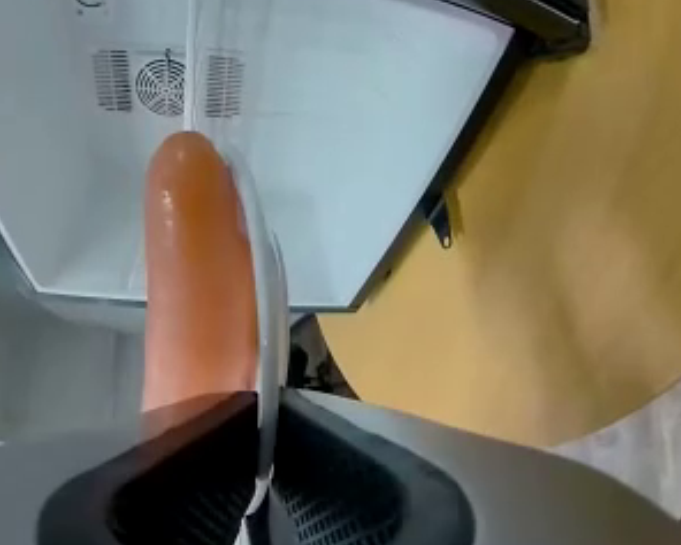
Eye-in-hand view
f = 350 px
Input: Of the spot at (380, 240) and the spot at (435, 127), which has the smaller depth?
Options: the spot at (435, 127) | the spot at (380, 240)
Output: the spot at (435, 127)
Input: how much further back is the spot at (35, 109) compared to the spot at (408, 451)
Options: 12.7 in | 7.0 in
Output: 7.0 in
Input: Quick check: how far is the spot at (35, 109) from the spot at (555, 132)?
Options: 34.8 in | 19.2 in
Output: 19.2 in
